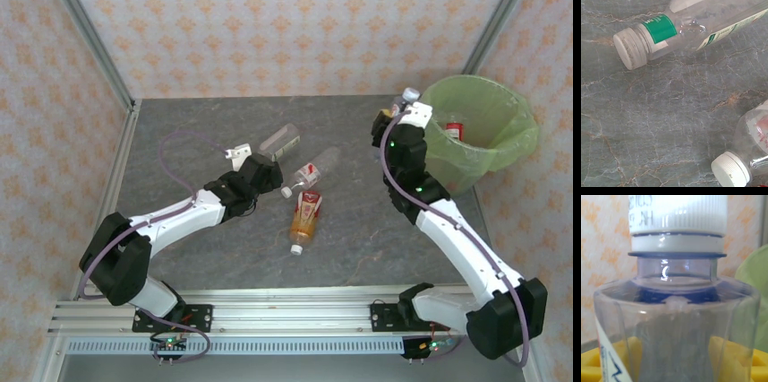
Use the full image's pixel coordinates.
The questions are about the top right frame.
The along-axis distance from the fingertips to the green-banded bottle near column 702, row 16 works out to 15.0 centimetres.
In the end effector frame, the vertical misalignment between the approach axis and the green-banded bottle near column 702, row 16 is 2.8 centimetres up.
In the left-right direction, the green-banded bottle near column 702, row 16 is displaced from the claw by 2.7 centimetres to the right.
